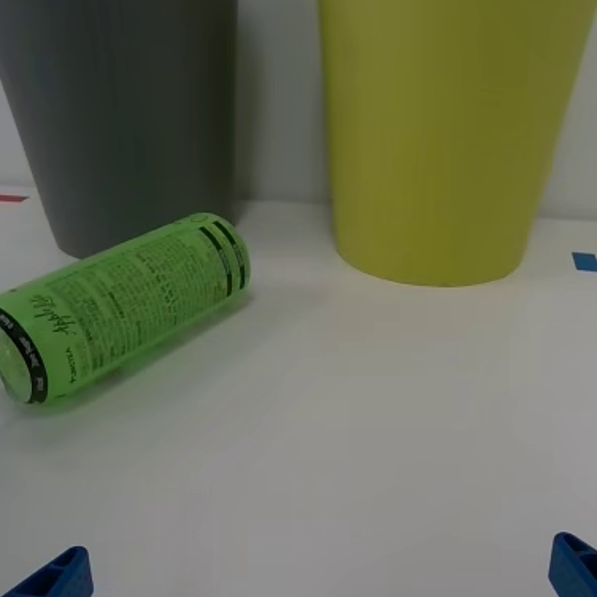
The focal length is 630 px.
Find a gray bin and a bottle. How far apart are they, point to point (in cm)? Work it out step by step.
Gray bin: pixel (116, 70), depth: about 41.3 cm
Bottle: pixel (65, 332), depth: about 31.2 cm
Offset in the image plane: about 18.3 cm
Depth offset = 41.3 - 31.2 = 10.1 cm
Straight-line distance = sqrt(offset in the image plane^2 + depth offset^2) = sqrt(18.3^2 + 10.1^2) = 20.9 cm
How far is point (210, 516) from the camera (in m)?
0.274
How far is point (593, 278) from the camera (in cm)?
48.2
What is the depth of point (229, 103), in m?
0.493
